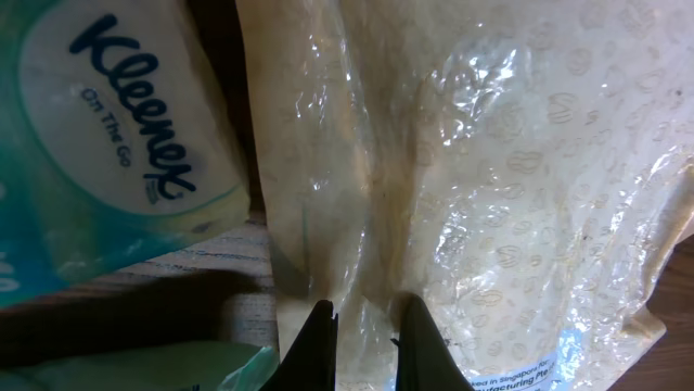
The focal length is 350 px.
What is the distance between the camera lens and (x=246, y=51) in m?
0.074

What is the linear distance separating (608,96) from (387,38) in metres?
0.070

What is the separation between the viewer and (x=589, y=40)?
9.0 cm

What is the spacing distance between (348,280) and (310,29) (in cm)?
6.3

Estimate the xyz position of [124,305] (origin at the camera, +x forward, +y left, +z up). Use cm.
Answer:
(10.2, 6.6, -3.2)

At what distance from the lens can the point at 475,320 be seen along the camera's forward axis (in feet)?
0.346

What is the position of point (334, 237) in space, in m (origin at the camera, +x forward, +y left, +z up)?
(0.093, 0.004, -0.011)

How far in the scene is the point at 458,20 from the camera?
78 millimetres

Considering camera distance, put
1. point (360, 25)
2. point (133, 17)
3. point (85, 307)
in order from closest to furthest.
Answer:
point (133, 17)
point (360, 25)
point (85, 307)

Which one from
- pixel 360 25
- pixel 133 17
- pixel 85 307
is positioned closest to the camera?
pixel 133 17

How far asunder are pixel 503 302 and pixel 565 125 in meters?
0.055

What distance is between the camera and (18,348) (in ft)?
0.326

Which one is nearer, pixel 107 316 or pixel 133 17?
pixel 133 17

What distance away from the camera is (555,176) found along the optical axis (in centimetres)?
10.5

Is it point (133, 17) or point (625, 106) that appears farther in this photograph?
point (625, 106)

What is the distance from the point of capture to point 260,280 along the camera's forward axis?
0.111 metres

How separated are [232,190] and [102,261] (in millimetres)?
27

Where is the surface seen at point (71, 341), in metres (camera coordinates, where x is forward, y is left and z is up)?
(0.103, 0.082, -0.043)

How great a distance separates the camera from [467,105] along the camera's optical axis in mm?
87

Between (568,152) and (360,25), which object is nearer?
(360,25)

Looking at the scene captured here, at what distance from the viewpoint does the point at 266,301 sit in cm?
11.5

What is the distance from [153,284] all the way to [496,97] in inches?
4.22

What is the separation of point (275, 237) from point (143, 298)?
47 mm
